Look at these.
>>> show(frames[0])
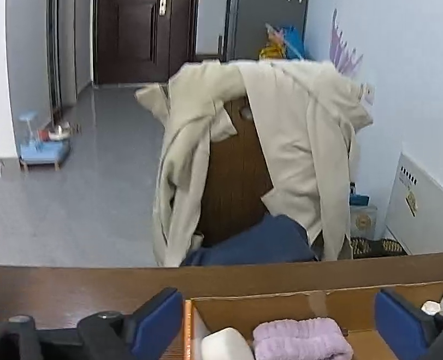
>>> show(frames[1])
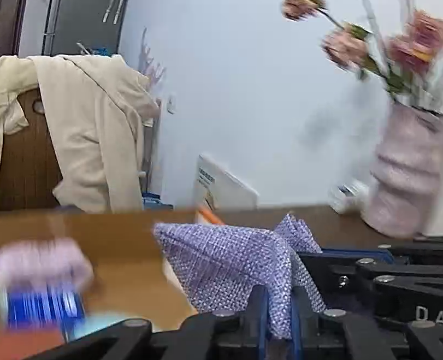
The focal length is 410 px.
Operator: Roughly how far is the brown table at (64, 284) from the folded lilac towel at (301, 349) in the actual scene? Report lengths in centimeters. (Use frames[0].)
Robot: Straight-line distance, the brown table at (64, 284) to the folded lilac towel at (301, 349): 33.6 centimeters.
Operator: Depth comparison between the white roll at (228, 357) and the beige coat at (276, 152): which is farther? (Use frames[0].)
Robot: Comparing how far the white roll at (228, 357) and the beige coat at (276, 152) are from the camera, the farther is the beige coat.
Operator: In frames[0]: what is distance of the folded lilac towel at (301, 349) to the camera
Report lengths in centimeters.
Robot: In camera coordinates, the folded lilac towel at (301, 349) has a depth of 39.6 centimeters.
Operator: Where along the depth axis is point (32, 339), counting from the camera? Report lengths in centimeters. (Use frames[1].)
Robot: In camera coordinates, point (32, 339) has a depth of 28.1 centimeters.
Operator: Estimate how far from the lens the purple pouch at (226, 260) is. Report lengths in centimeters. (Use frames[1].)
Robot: The depth of the purple pouch at (226, 260) is 15.9 centimeters.
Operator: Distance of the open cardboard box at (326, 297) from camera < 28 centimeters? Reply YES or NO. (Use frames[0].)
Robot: NO
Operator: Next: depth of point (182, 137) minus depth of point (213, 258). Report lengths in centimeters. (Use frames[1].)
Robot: How much farther point (182, 137) is than point (213, 258) from the camera: 160.6 centimeters.
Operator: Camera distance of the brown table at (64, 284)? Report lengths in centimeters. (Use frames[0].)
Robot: The camera is separated from the brown table at (64, 284) by 53.3 centimeters.
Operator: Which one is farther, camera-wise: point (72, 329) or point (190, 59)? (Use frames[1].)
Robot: Depth comparison of point (72, 329) and point (190, 59): the farther is point (190, 59).
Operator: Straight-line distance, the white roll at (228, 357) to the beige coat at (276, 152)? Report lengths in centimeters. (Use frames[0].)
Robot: The white roll at (228, 357) and the beige coat at (276, 152) are 71.4 centimeters apart.
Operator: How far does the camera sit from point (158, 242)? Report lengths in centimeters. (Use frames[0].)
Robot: In camera coordinates, point (158, 242) has a depth of 120.4 centimeters.
